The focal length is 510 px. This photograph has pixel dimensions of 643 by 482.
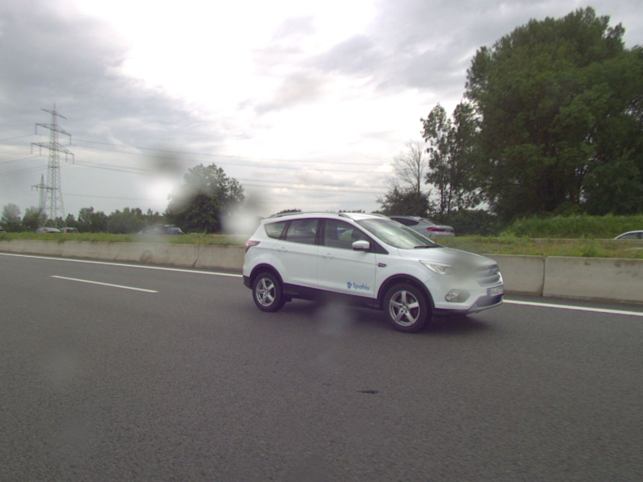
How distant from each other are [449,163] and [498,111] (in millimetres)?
8754

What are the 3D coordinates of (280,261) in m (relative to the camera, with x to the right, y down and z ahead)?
(-0.70, 0.33, 8.49)

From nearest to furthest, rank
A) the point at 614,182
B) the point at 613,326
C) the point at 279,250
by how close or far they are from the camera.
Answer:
1. the point at 613,326
2. the point at 279,250
3. the point at 614,182

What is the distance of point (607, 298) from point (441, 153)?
5492 cm

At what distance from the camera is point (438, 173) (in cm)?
6338

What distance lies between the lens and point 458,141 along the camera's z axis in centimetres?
6408

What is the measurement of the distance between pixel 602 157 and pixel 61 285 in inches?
3052

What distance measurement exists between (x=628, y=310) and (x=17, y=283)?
14000mm

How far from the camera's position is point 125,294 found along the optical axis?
37.0 feet

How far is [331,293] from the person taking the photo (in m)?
8.26

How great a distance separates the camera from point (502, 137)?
7775 centimetres

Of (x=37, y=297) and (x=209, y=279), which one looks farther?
(x=37, y=297)

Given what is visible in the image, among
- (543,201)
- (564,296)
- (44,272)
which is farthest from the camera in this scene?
(543,201)

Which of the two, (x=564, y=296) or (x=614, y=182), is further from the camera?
(x=614, y=182)

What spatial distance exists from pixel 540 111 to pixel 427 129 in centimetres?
1485

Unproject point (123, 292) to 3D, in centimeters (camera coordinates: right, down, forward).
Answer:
(-463, 117, 1165)

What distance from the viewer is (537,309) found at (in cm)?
915

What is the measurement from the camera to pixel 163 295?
35.9ft

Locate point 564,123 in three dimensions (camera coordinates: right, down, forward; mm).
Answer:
(29873, -14208, 64368)

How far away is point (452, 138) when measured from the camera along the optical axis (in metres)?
65.0

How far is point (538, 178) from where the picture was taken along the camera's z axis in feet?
232

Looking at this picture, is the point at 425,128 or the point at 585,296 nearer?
the point at 585,296

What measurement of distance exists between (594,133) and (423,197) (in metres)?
31.9
